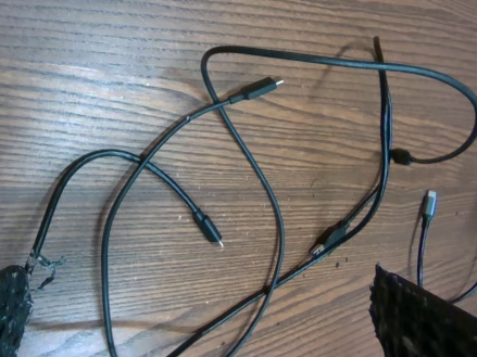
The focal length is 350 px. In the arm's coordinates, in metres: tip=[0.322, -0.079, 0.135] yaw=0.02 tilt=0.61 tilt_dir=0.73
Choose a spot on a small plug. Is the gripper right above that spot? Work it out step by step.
Small plug: pixel (205, 225)
Where the gripper would land: (95, 198)
Error right in the picture ~ 0.077 m
Error up in the picture ~ -0.025 m
Picture right, in the arm's axes = (cos(yaw), sin(yaw)) = (cos(0.02), sin(0.02)) = (1.000, 0.020)
Picture up, in the arm's axes = (-sin(yaw), cos(yaw)) = (-0.020, 1.000)
Move = error right * picture right + error up * picture up = 0.077 * (1.000, 0.020) + (-0.025) * (-0.020, 1.000) = (0.077, -0.023) m
Target = tip + move = (0.322, -0.079) + (0.077, -0.023) = (0.399, -0.102) m
Distance to move = sqrt(0.077**2 + (-0.023)**2) = 0.080 m
Lined up (within 0.02 m)? 0.080 >= 0.02, so no
